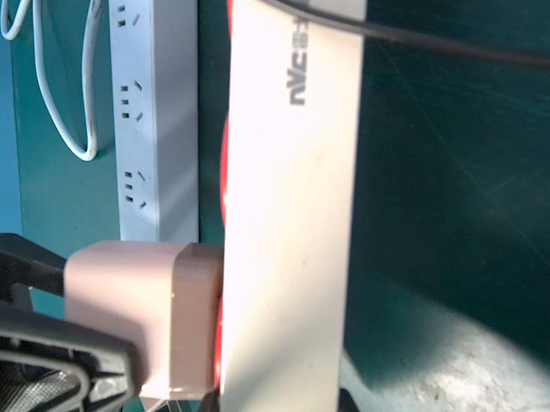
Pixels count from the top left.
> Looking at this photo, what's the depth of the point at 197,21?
16.6 cm.
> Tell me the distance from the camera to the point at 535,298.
9.6 cm.
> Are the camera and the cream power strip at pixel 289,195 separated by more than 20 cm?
No.
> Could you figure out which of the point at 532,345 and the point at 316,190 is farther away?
The point at 532,345.
